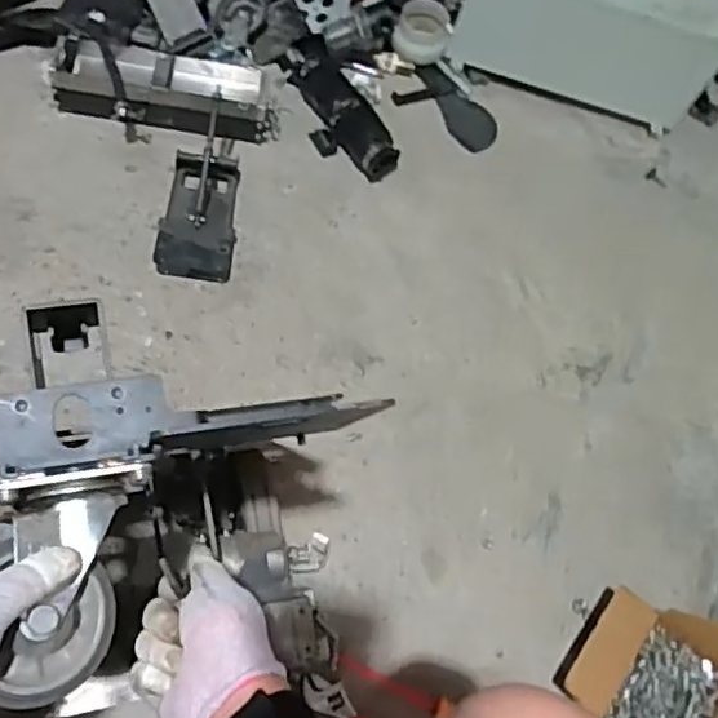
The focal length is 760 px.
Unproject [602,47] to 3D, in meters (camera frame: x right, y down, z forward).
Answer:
(0.398, -0.517, 1.355)

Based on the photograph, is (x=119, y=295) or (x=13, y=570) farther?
(x=119, y=295)

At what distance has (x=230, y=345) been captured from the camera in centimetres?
106.7

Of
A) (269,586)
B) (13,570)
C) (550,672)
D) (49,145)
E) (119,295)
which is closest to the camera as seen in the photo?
(13,570)

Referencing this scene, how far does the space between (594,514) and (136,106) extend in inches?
34.69

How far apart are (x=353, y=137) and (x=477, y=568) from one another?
70.0cm

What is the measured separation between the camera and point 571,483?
1.070 metres

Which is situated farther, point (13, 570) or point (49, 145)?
point (49, 145)

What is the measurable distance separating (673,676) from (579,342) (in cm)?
47.3

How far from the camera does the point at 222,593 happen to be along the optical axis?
1.550ft

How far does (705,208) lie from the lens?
1.333 meters

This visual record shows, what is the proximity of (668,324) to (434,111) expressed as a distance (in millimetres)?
518

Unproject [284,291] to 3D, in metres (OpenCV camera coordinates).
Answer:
(-0.113, -0.100, 1.139)

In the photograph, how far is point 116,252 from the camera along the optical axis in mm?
1103

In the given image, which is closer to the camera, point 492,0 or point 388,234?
point 388,234

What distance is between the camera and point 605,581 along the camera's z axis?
100.7 centimetres

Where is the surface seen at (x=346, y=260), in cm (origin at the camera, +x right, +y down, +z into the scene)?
(-2.2, -15.0, 118.0)

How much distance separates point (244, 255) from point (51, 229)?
11.44 inches

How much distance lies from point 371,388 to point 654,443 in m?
0.410

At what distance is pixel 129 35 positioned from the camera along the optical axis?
1.290m

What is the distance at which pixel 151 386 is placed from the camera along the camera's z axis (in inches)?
20.87

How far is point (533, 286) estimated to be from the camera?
1214mm

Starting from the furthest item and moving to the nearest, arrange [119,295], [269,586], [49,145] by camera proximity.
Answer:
1. [49,145]
2. [119,295]
3. [269,586]
